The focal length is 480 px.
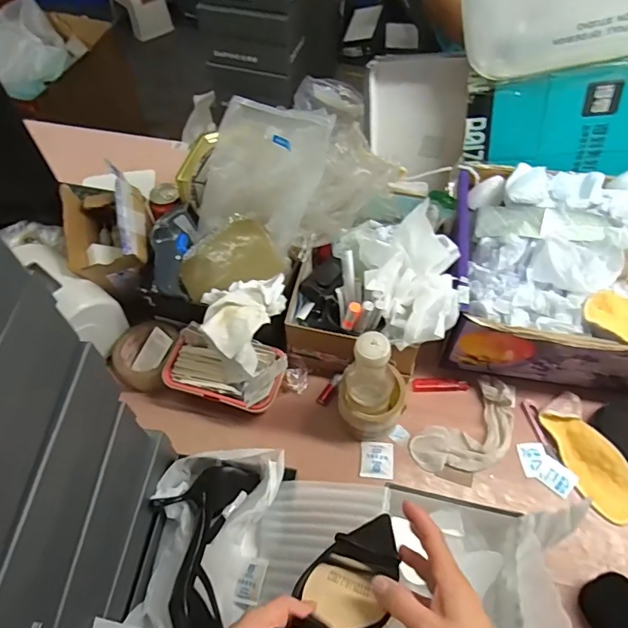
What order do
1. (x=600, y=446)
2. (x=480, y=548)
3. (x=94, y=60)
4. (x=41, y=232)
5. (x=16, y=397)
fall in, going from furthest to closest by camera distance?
1. (x=94, y=60)
2. (x=41, y=232)
3. (x=600, y=446)
4. (x=480, y=548)
5. (x=16, y=397)

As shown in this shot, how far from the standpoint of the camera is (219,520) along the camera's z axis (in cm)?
58.4

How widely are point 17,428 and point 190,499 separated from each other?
28.2cm

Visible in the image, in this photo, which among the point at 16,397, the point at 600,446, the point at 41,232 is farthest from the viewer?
the point at 41,232

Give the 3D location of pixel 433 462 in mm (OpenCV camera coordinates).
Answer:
(161, 201, 646)

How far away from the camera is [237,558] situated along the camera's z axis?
58.1 cm

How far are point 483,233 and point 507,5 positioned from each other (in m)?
0.300

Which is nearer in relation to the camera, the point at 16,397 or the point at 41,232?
the point at 16,397

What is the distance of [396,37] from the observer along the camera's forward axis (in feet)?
8.215

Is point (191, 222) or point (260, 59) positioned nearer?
point (191, 222)

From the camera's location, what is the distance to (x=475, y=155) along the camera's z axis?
0.766m

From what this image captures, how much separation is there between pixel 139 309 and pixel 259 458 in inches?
12.34

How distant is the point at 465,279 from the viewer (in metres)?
0.646

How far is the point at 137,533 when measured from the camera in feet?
1.776

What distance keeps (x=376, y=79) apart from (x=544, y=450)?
604 millimetres

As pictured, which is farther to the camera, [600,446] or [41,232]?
[41,232]

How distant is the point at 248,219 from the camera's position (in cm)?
70.2

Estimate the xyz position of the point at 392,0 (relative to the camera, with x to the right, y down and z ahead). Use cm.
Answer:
(40.4, -160.8, 245.1)

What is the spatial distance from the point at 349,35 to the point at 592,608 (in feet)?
8.695

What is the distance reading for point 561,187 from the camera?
710 mm

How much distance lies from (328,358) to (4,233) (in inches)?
22.28

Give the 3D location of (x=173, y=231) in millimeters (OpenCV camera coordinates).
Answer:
(-205, -120, 697)

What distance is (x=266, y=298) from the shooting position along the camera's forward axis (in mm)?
658
